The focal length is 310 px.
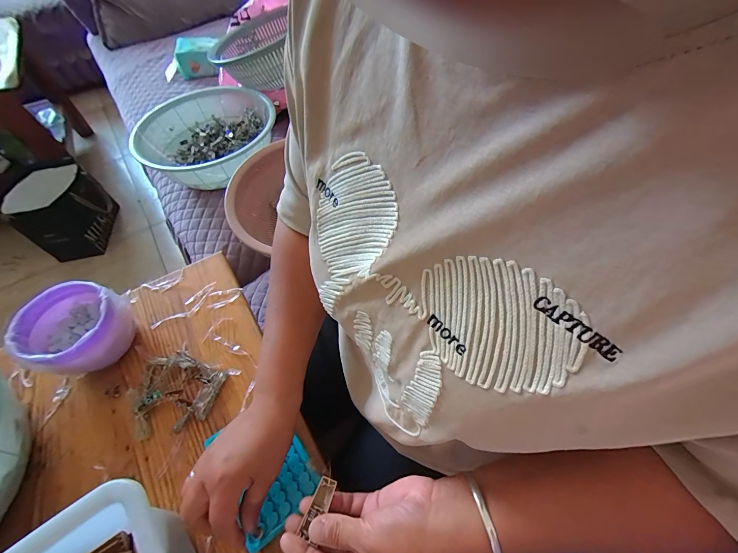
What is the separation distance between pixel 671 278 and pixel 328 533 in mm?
301

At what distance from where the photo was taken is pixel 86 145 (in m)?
1.541

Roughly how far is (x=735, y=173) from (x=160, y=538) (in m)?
0.456

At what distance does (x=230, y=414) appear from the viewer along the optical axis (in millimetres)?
418

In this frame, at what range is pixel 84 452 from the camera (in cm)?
39.2

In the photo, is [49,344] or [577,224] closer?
[577,224]

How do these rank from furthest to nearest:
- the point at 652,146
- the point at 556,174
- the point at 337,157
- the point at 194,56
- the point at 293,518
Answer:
the point at 194,56 > the point at 293,518 > the point at 337,157 > the point at 556,174 > the point at 652,146

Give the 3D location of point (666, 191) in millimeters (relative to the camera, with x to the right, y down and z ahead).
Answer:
(108, -31, 114)

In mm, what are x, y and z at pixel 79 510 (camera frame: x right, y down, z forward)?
(-250, 202, 271)

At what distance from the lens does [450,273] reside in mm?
183

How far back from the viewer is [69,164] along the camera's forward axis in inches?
45.26

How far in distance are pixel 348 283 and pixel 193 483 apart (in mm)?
254

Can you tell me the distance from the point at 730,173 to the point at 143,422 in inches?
21.82

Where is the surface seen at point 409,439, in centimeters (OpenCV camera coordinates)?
(3.6, 14.4, 27.5)

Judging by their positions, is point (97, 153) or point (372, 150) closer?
point (372, 150)

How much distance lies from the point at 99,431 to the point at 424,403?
0.450m

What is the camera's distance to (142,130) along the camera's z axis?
727mm

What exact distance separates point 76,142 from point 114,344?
5.370ft

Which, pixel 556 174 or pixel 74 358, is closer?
pixel 556 174

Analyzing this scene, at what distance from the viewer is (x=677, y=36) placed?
0.101 metres

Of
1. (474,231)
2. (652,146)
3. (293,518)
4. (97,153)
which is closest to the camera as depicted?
(652,146)

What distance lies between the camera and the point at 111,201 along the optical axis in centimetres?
128.1

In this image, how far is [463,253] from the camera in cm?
17.2
